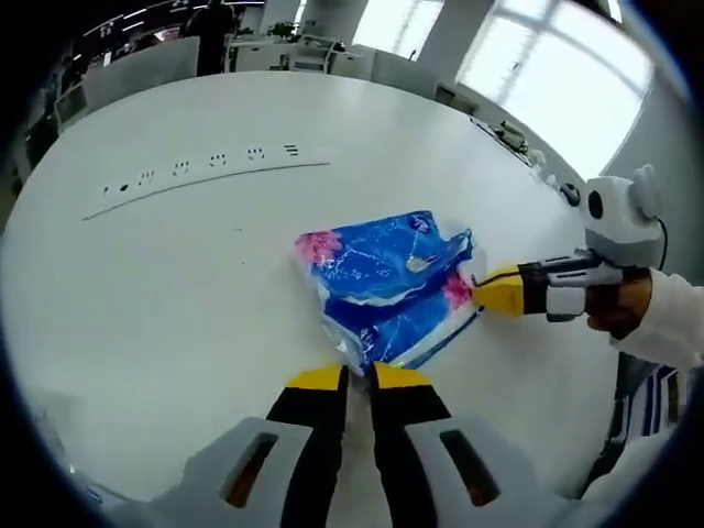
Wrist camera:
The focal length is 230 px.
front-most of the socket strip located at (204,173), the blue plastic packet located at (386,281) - The blue plastic packet.
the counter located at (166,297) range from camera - 10.7 centimetres.
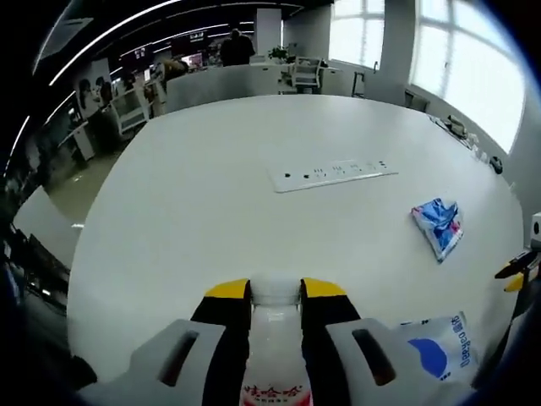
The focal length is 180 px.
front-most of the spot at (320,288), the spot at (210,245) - The spot at (320,288).
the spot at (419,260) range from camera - 19.3 centimetres.
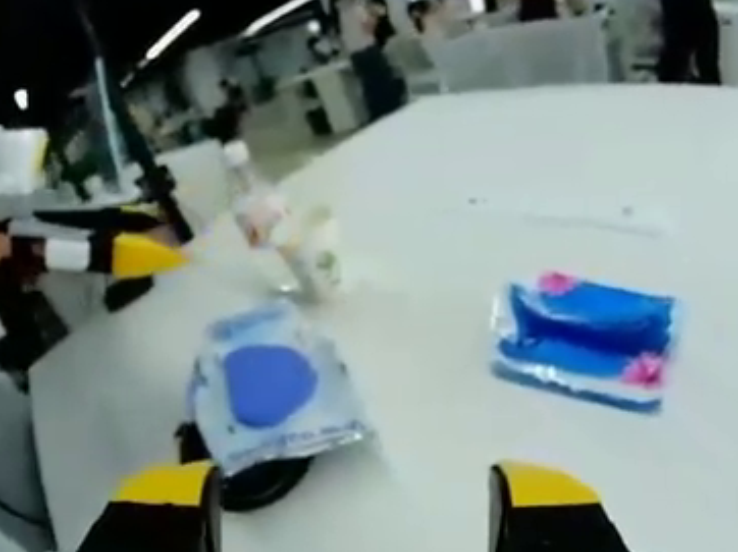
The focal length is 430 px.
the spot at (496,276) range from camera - 38.8 centimetres.
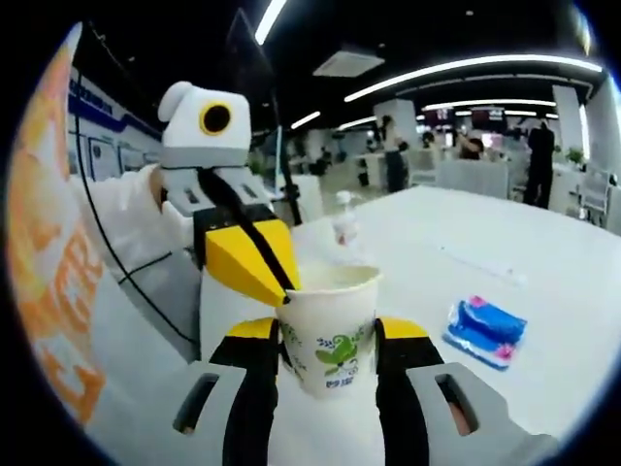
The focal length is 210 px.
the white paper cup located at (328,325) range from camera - 8.7 centimetres.
